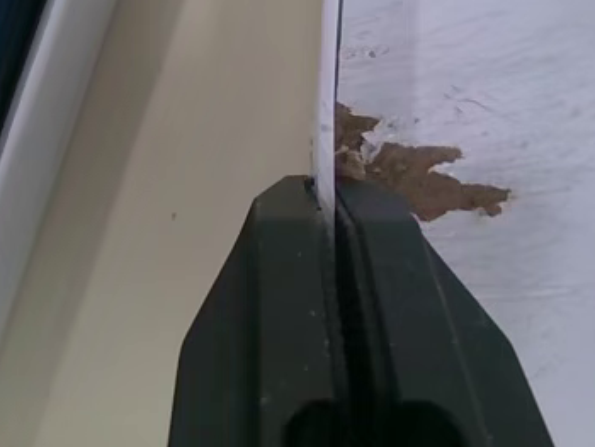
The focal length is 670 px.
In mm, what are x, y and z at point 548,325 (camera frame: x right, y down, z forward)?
(42, 17, 117)

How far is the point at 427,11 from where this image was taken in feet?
0.389

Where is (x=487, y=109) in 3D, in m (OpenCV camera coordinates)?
(0.032, -0.019, 0.114)

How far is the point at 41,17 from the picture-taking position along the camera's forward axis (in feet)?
0.340

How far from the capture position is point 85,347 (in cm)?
13.0

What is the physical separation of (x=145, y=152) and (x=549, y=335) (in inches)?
3.14

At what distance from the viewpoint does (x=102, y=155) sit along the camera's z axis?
129 millimetres

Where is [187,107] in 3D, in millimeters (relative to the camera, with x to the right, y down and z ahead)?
(-21, -22, 128)

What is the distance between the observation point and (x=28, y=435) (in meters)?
0.129

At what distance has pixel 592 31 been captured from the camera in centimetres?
12.0

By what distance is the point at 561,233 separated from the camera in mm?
116

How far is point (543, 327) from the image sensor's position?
0.117 metres

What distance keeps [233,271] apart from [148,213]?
0.198 feet

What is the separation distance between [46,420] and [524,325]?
0.089 meters

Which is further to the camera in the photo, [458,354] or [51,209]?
[51,209]

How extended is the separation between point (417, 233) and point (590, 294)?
5.6 centimetres

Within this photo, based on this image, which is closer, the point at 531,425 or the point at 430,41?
the point at 531,425

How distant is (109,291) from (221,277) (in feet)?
0.209

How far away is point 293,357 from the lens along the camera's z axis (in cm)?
6.3

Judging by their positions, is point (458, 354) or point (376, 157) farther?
point (376, 157)
